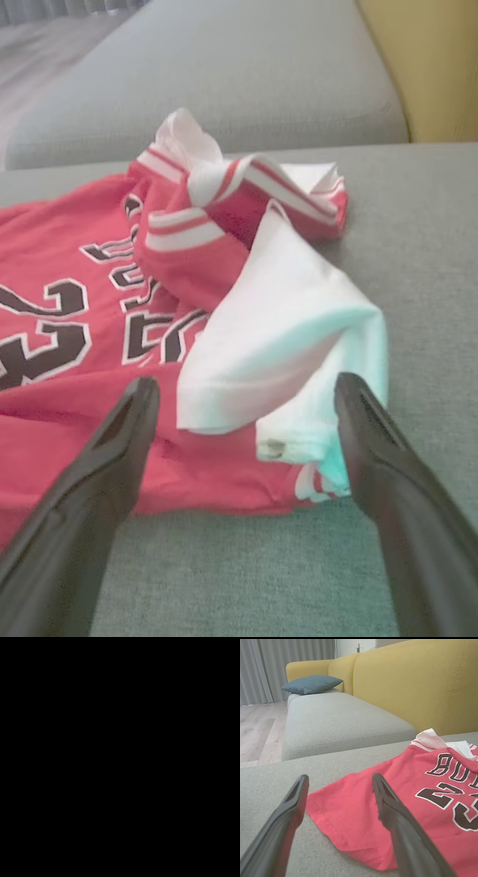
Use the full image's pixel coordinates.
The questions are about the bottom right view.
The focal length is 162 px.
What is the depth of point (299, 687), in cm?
152.4
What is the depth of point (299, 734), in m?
0.632
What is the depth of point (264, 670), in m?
3.076
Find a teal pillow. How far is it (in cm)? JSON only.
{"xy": [311, 684], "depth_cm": 154.7}
